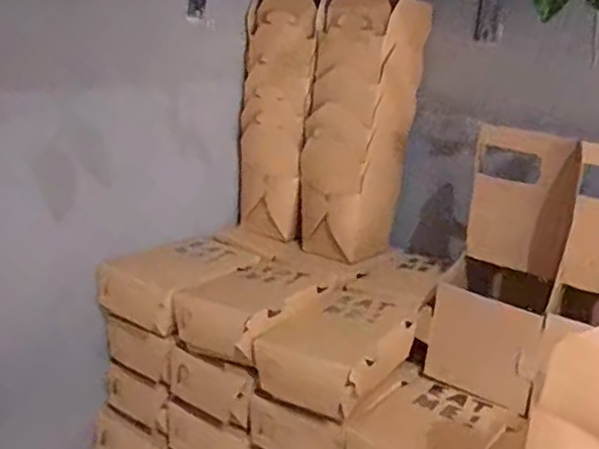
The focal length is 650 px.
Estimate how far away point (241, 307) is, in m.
0.591
